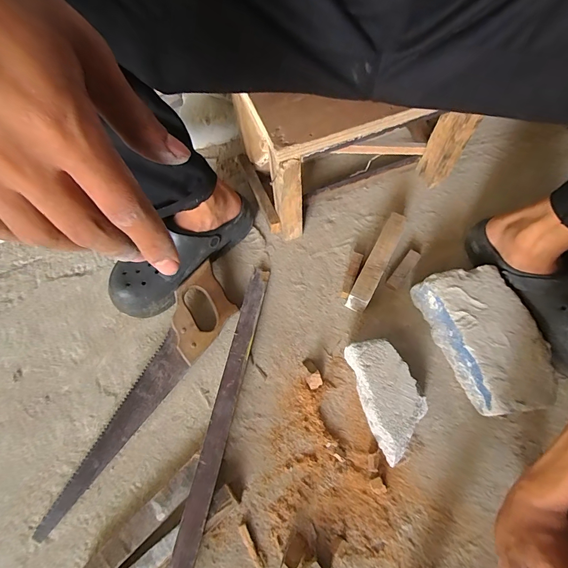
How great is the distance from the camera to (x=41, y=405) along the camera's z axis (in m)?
0.534

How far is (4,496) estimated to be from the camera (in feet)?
1.600

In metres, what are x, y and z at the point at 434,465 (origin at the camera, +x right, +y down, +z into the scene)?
(0.206, 0.249, 0.479)

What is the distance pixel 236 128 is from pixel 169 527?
657 mm

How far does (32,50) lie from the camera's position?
0.123 metres

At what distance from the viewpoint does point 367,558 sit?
0.444 meters

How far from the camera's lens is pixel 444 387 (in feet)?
1.685

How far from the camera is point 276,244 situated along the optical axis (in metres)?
0.621

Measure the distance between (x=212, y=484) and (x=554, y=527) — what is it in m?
0.368

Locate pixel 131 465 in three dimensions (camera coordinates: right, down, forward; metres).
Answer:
(-0.217, 0.258, 0.497)

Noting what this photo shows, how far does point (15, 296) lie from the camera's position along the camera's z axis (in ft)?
2.001

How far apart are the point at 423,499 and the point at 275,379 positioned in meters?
0.252

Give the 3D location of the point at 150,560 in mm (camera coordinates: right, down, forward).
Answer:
(-165, 343, 435)

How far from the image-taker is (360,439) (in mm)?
496

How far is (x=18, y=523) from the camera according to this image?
0.473 meters

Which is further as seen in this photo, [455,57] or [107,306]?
[107,306]

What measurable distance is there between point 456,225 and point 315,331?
12.57 inches

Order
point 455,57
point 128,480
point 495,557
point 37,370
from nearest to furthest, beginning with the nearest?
point 455,57, point 495,557, point 128,480, point 37,370

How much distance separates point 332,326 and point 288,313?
76 millimetres

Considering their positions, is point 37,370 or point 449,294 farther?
point 37,370

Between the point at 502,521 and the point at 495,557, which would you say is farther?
the point at 495,557

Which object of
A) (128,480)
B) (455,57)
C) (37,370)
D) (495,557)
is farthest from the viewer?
(37,370)

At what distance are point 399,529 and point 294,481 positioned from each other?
0.475 ft
